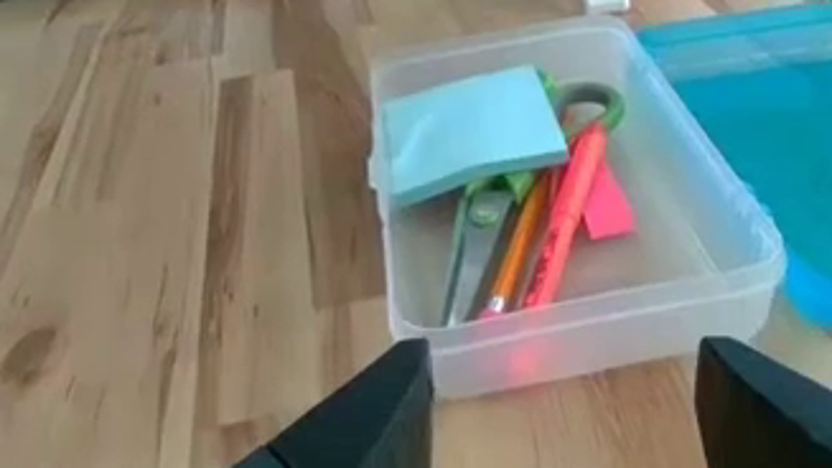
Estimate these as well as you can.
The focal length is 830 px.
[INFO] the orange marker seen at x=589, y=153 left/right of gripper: Right.
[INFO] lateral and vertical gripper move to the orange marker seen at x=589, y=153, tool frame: Right: 1.1 in, down: 1.5 in.
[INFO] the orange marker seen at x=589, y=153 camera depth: 14.2 in.
